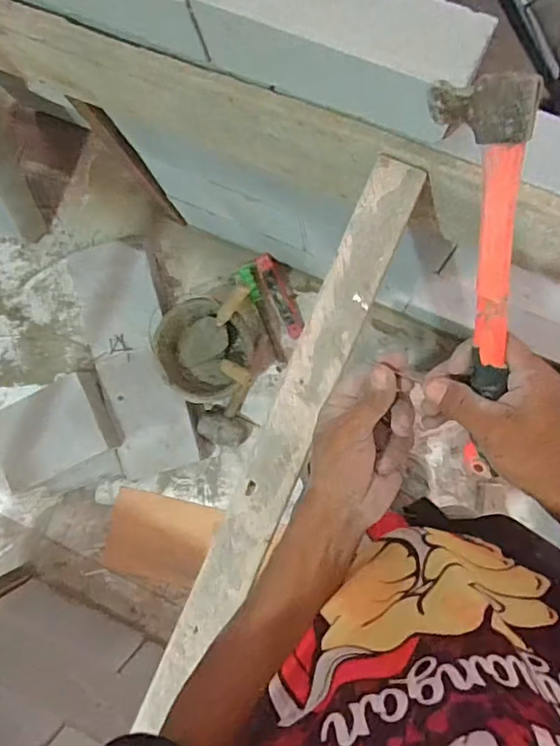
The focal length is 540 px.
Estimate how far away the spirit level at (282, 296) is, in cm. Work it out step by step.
Endpoints: (267, 254), (293, 339)
True size ~ 22.6 cm
Size in the image = sqrt((293 - 267)**2 + (339 - 254)**2) = 89 px
Depth = focal length * true size / size in the image = 540 * 22.6 / 89 = 137.1 cm
